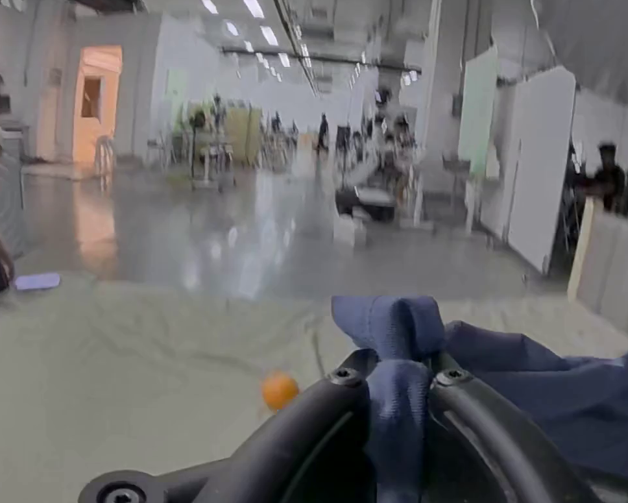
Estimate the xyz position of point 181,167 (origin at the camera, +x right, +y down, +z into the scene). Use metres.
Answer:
(-2.409, -1.408, 6.295)

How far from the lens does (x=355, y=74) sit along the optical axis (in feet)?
21.48

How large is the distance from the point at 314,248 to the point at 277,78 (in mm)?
4774

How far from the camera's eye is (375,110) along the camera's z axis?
3937mm

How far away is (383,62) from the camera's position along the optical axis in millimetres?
6431

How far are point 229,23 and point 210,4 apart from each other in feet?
1.85

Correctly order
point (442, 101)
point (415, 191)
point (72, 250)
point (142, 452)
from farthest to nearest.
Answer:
1. point (442, 101)
2. point (415, 191)
3. point (72, 250)
4. point (142, 452)

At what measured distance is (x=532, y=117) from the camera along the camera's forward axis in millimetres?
2851

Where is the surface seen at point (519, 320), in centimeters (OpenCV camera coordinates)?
(63.5, 24.1, 103.6)

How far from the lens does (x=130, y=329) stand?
0.90 meters

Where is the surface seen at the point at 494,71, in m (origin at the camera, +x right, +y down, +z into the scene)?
(1.935, -1.970, 3.358)

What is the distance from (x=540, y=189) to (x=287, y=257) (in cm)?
223.6

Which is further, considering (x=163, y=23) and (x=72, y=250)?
(x=163, y=23)

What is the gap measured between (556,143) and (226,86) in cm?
610.6

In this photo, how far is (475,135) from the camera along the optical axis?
383.0 centimetres

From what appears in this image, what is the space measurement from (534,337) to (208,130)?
6.31 metres

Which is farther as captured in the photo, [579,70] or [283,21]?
[283,21]

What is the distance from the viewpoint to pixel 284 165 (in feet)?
21.83

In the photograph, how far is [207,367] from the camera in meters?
0.80

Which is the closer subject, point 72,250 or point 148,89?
point 72,250

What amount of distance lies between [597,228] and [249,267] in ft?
7.43

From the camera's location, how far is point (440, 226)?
4.19m

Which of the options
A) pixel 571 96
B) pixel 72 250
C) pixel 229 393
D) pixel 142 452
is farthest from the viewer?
pixel 72 250
